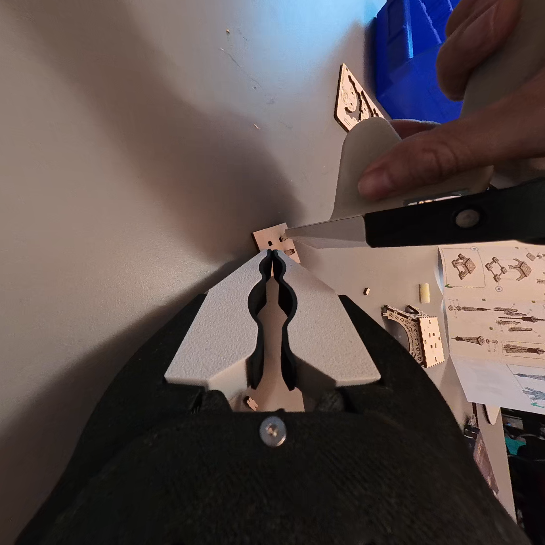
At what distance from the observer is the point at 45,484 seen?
8.1cm

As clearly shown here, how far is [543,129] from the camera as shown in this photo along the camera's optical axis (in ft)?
0.210

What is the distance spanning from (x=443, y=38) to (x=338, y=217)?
1.719ft

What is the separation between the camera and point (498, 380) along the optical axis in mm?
280

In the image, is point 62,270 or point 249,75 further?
point 249,75

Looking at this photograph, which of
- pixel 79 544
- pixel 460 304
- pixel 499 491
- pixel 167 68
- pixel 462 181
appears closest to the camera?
pixel 79 544

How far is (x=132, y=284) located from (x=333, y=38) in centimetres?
35.3

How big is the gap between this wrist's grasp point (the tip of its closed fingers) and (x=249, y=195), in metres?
0.042

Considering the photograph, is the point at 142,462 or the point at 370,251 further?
the point at 370,251

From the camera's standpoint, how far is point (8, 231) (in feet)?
0.280

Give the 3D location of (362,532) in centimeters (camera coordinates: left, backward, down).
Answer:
(-1.5, -3.8, 4.3)

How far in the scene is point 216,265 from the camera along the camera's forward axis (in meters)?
0.134

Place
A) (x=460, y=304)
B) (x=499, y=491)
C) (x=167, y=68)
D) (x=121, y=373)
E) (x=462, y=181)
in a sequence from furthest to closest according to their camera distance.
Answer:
(x=499, y=491)
(x=460, y=304)
(x=167, y=68)
(x=462, y=181)
(x=121, y=373)

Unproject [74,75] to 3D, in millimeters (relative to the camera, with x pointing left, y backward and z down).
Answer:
(92, -106, -91)

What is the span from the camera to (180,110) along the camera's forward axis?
0.135 m

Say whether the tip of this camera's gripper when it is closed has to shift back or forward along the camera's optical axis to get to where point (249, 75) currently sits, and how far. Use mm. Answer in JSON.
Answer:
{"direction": "forward", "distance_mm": 22}

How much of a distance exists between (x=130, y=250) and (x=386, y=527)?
123 millimetres

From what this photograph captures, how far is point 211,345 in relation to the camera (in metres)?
0.073

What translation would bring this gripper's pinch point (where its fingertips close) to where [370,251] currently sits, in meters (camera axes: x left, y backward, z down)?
(-0.105, -0.092, -0.008)

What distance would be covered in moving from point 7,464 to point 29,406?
1.7 centimetres

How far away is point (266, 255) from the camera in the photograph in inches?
4.85

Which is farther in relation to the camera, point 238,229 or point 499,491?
point 499,491

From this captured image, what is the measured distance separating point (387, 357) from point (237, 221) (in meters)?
0.113

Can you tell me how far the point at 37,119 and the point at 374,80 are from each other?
1.304 feet

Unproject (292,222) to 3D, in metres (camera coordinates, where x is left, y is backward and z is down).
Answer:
(-0.015, -0.178, -0.039)

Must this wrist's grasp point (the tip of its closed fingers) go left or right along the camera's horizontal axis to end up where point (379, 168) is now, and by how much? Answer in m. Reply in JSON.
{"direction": "right", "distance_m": 0.045}

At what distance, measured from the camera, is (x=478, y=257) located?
35.4 cm
